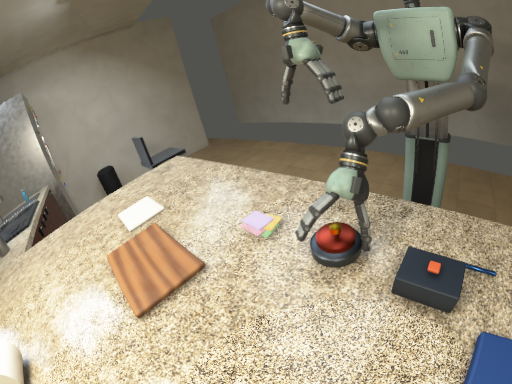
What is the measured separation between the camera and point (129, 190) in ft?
3.956

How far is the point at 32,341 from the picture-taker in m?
0.381

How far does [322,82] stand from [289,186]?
1.349 ft

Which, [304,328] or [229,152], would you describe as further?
[229,152]

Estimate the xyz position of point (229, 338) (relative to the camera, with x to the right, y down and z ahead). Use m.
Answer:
(-0.049, 0.271, 0.382)

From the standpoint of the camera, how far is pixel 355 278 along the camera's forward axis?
42.9cm

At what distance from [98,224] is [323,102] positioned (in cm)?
435.5

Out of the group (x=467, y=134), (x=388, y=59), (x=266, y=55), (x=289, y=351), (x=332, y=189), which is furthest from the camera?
(x=266, y=55)

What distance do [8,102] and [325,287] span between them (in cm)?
405.4

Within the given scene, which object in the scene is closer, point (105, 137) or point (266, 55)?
point (105, 137)

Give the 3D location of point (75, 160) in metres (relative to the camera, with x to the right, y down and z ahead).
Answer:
(-3.080, -0.537, 3.228)

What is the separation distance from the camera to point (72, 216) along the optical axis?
2.870m

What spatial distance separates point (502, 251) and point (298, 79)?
4.721m

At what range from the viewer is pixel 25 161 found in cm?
220.6

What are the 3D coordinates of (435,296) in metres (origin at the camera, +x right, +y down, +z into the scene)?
(0.303, 0.176, 0.295)

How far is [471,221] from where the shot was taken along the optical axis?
0.428 m

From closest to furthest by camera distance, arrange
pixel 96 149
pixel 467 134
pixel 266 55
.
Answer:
pixel 467 134 → pixel 96 149 → pixel 266 55

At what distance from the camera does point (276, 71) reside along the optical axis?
461.9 centimetres

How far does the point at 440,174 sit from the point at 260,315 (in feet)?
3.459

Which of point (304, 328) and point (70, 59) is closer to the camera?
point (304, 328)

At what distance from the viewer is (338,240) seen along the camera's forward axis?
474 mm

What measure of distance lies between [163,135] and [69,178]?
1992 mm

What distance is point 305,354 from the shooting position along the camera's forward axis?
0.323 m
